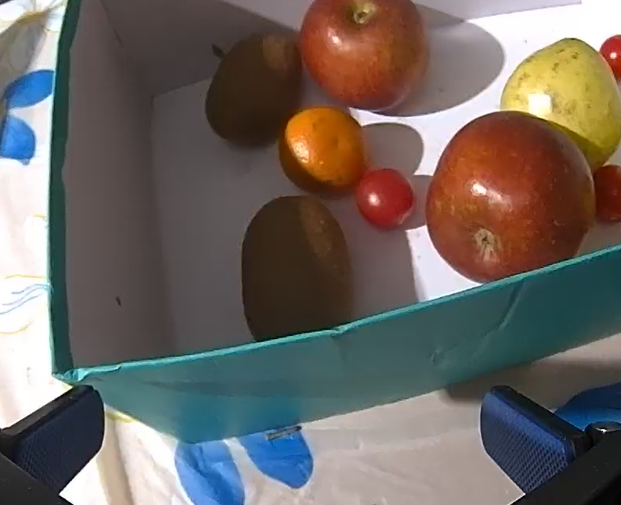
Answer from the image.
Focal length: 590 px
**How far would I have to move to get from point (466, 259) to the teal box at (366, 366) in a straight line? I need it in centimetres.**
roughly 7.4 cm

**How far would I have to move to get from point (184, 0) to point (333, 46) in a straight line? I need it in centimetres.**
roughly 8.3 cm

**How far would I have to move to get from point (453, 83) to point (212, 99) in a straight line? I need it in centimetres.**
roughly 13.0 cm

